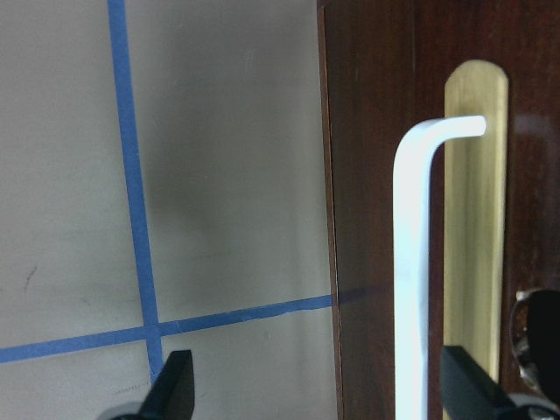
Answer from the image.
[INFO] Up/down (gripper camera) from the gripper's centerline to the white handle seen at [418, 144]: up
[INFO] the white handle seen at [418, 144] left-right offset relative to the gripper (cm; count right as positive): +4
